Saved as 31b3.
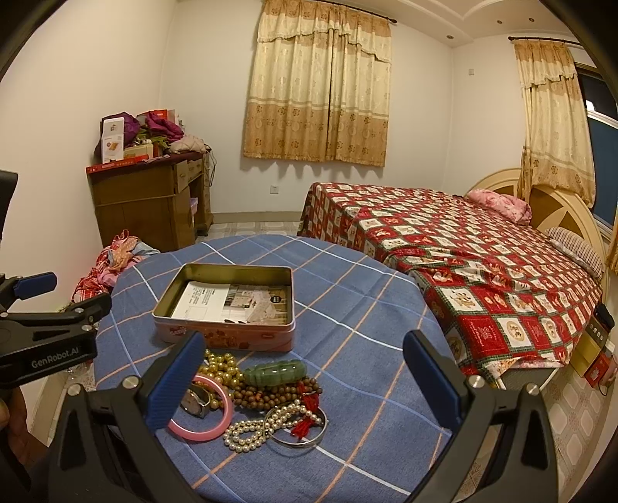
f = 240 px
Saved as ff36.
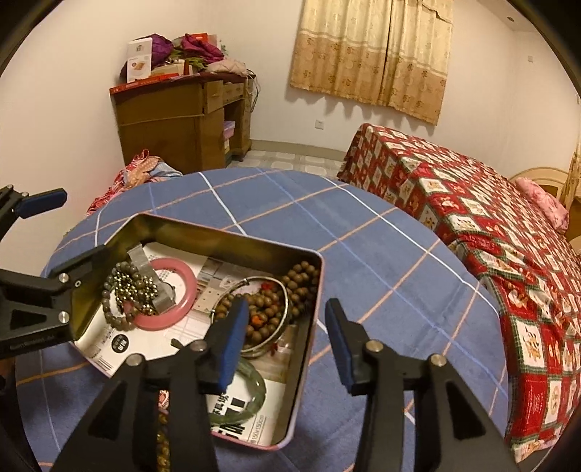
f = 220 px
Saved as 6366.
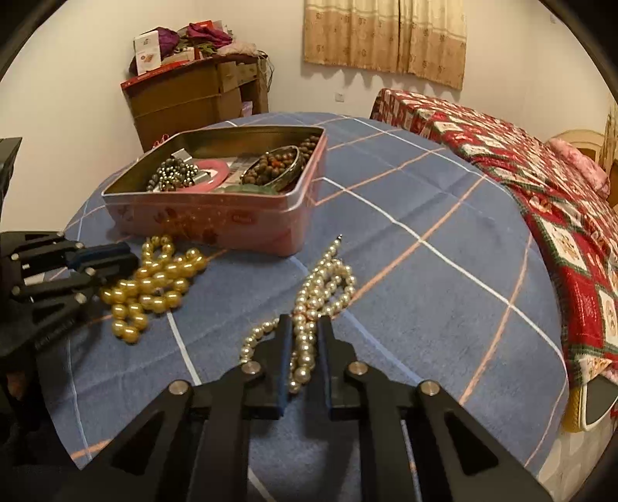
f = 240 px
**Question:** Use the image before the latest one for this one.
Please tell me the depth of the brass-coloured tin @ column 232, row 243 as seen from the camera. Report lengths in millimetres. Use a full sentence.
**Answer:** The distance from the camera to the brass-coloured tin @ column 232, row 243 is 198 millimeters.

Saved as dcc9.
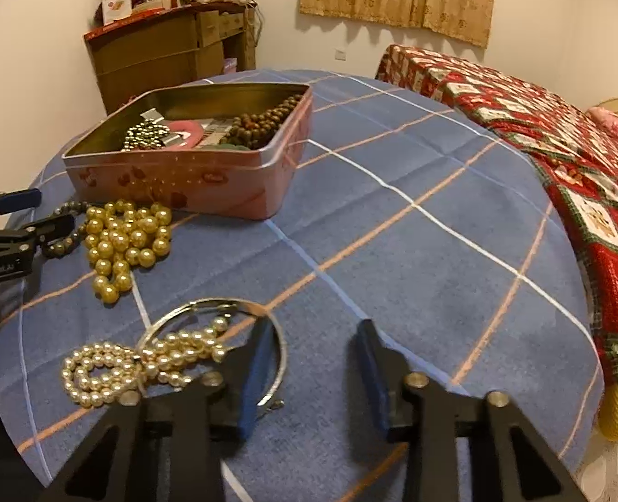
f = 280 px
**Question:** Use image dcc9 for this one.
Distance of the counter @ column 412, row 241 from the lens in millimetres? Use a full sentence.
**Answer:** Relative to the camera, the counter @ column 412, row 241 sits at a depth of 165 millimeters.

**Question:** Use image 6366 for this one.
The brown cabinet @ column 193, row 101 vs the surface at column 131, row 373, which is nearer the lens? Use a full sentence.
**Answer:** Looking at the brown cabinet @ column 193, row 101 and the surface at column 131, row 373, the camera sits closer to the surface at column 131, row 373.

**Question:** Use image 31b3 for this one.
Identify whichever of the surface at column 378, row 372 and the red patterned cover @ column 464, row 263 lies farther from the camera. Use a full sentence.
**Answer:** Between the surface at column 378, row 372 and the red patterned cover @ column 464, row 263, the one lying at greater depth is the red patterned cover @ column 464, row 263.

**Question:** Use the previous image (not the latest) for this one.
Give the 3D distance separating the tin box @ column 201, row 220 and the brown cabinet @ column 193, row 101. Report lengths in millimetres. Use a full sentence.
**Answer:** The estimated distance from the brown cabinet @ column 193, row 101 to the tin box @ column 201, row 220 is 1200 millimeters.

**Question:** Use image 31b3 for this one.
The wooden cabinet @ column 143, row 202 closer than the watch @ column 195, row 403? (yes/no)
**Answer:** no

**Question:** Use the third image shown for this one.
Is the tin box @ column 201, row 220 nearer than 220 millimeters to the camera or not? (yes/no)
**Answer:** yes

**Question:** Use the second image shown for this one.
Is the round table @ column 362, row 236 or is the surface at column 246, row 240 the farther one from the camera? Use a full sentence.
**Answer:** When the round table @ column 362, row 236 and the surface at column 246, row 240 are compared by camera distance, the farther is the round table @ column 362, row 236.

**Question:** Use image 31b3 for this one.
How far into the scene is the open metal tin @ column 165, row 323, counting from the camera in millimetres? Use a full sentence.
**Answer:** Measured from the camera, the open metal tin @ column 165, row 323 is 273 millimeters away.

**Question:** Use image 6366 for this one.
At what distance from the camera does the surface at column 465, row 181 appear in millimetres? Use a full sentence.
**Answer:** The surface at column 465, row 181 appears at a camera distance of 228 millimeters.

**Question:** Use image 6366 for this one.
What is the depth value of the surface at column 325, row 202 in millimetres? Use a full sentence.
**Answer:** The range from the camera to the surface at column 325, row 202 is 208 millimeters.

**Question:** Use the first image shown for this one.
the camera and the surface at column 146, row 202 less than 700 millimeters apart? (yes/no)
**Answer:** no

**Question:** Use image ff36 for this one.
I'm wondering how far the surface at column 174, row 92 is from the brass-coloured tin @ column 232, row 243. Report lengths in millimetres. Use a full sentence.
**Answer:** The distance of the brass-coloured tin @ column 232, row 243 from the surface at column 174, row 92 is about 1078 millimeters.

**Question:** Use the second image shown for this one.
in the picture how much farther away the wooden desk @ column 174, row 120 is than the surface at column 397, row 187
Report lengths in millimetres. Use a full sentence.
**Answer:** How much farther the wooden desk @ column 174, row 120 is than the surface at column 397, row 187 from the camera: 211 millimeters.

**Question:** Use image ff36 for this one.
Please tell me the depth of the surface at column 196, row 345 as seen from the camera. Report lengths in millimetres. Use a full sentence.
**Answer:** The camera is separated from the surface at column 196, row 345 by 72 millimeters.

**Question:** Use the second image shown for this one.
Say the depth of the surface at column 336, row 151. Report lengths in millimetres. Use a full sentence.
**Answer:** The distance between the lens and the surface at column 336, row 151 is 2082 millimeters.

